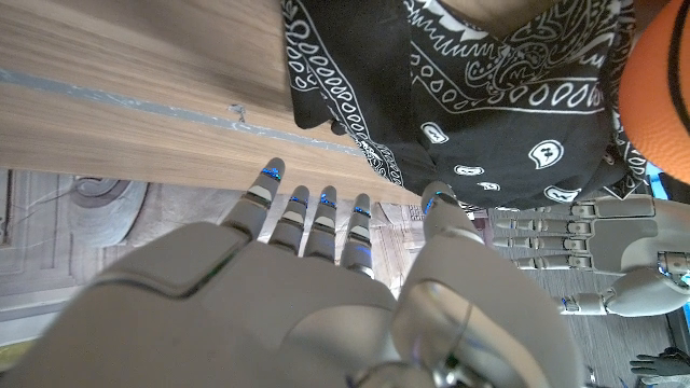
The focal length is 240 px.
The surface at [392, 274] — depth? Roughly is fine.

63 centimetres

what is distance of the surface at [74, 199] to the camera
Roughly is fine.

37 centimetres

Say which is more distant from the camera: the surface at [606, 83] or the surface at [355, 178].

the surface at [355, 178]

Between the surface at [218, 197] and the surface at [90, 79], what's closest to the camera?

the surface at [90, 79]

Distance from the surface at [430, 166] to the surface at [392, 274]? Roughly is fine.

47 centimetres

